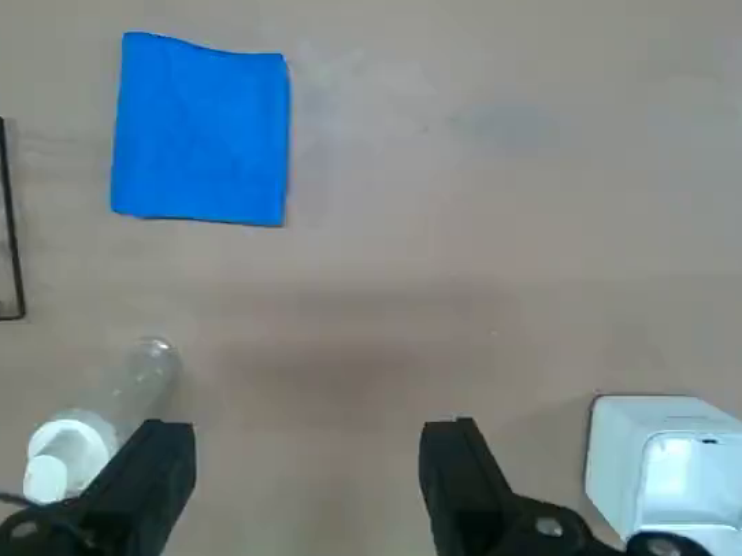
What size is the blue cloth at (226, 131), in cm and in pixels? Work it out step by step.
Physical size ≈ 17.9 cm
Edges: (117, 123), (287, 137)
Size in the image = √((287 − 117)² + (137 − 123)²) = 171 px
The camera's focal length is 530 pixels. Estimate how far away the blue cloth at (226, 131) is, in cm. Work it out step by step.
Depth = focal length × physical size / size in the image = 530 × 17.9 / 171 = 55.5 cm
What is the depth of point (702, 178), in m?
0.631
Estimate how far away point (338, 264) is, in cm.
62.5
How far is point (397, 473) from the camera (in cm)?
66.6
